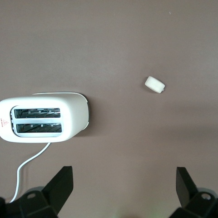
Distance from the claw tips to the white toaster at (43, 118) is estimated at 0.41 meters.
